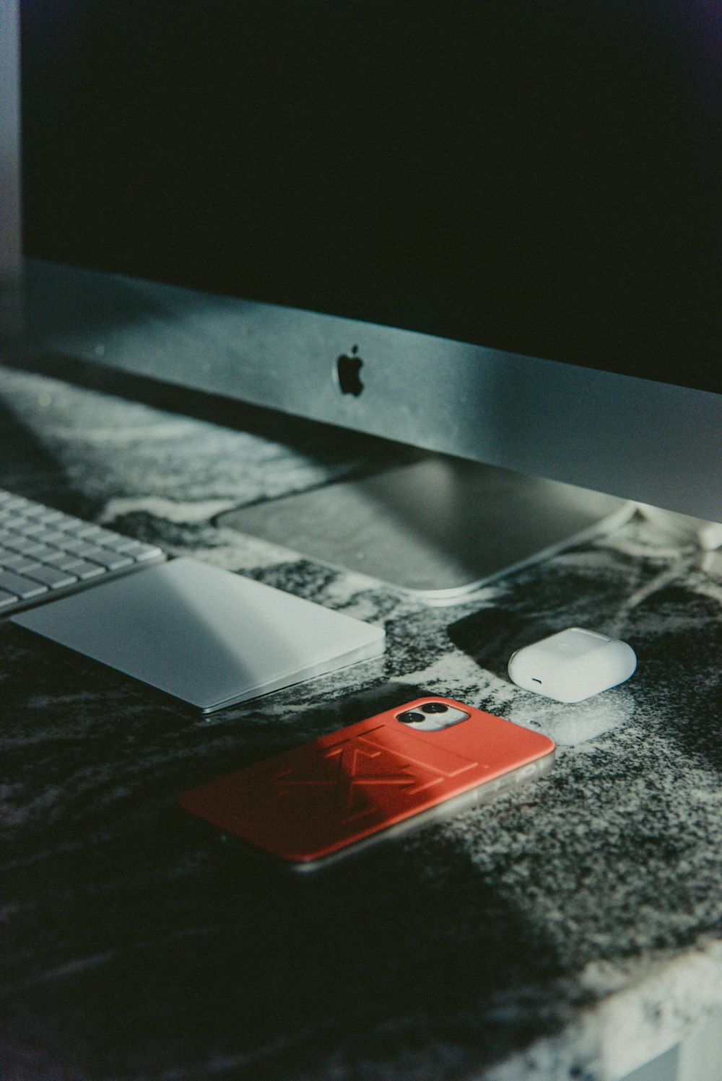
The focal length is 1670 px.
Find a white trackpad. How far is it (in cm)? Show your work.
Location: (203, 633)
Edges: (15, 616), (382, 649)
Size in pixels = sqrt((382 - 15)**2 + (649 - 616)**2) = 368 px
True size ~ 17.3 cm
Depth = focal length * true size / size in pixels = 1670 * 17.3 / 368 = 78.5 cm
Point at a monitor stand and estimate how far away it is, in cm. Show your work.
Location: (436, 525)
Edges: (219, 522), (630, 516)
Size in pixels = sqrt((630 - 219)**2 + (522 - 516)**2) = 411 px
True size ~ 23.1 cm
Depth = focal length * true size / size in pixels = 1670 * 23.1 / 411 = 93.9 cm
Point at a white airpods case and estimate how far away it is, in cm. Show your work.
Location: (572, 665)
Edges: (509, 670), (635, 659)
Size in pixels = sqrt((635 - 509)**2 + (670 - 659)**2) = 126 px
True size ~ 5.6 cm
Depth = focal length * true size / size in pixels = 1670 * 5.6 / 126 = 74.2 cm
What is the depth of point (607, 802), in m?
0.659
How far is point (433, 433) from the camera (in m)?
0.870
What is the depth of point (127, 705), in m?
0.736
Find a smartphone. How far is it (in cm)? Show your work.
Location: (371, 781)
Edges: (206, 823), (549, 738)
Size in pixels = sqrt((549 - 206)**2 + (823 - 738)**2) = 353 px
True size ~ 13.9 cm
Depth = focal length * true size / size in pixels = 1670 * 13.9 / 353 = 65.8 cm
